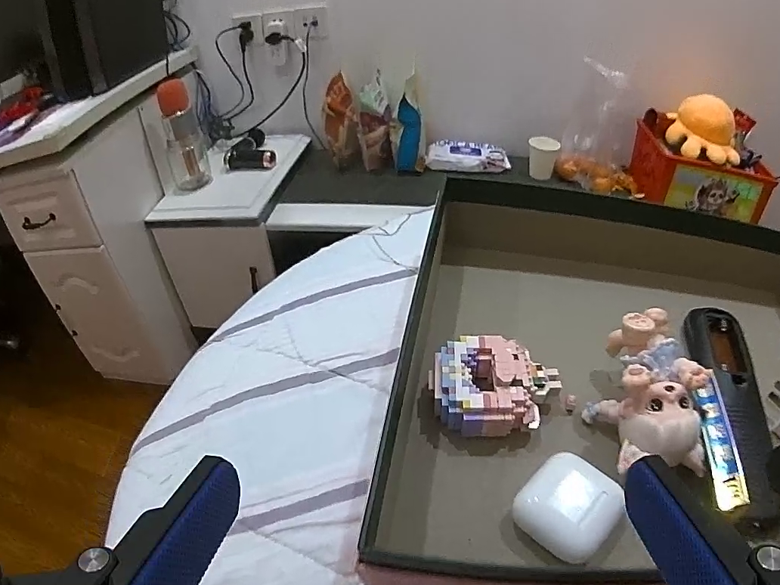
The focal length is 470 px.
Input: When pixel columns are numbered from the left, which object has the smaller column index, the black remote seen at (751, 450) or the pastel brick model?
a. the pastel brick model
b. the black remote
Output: a
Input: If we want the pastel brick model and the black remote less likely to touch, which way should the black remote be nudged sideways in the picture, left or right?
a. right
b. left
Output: a
